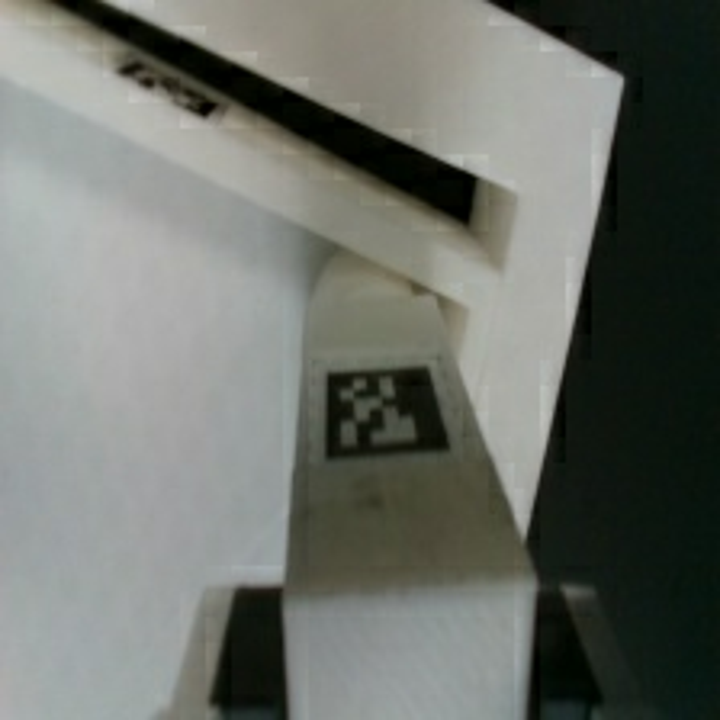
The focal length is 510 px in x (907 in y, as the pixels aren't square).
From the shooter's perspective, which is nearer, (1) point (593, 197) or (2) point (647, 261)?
(1) point (593, 197)

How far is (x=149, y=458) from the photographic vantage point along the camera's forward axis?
6.05 inches

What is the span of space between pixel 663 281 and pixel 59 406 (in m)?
0.184

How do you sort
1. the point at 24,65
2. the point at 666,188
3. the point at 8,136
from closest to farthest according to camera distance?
the point at 24,65 → the point at 8,136 → the point at 666,188

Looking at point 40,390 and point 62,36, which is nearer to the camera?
point 62,36

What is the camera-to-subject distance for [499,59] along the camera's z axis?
11.3 cm

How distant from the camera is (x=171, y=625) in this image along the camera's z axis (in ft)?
0.542

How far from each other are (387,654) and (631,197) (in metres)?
0.128

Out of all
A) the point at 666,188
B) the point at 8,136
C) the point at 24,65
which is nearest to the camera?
the point at 24,65

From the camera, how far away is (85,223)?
0.139 meters

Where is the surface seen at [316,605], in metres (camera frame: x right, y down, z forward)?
(-0.006, 0.017, 0.060)

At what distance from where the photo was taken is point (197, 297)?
14.5cm

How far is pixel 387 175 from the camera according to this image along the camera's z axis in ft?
0.474

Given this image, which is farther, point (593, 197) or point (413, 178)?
point (413, 178)

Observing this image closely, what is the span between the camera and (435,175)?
5.72 inches

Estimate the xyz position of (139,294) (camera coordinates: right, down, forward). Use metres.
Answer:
(-0.064, -0.010, 0.144)

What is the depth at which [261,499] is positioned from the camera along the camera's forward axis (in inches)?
6.28

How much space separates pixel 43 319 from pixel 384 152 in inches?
3.90

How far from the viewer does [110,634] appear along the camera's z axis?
0.164 meters

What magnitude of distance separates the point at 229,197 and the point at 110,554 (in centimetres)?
7.5

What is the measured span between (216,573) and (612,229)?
0.137 meters

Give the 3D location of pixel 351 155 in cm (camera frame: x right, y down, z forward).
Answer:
(-0.4, -3.1, 14.2)
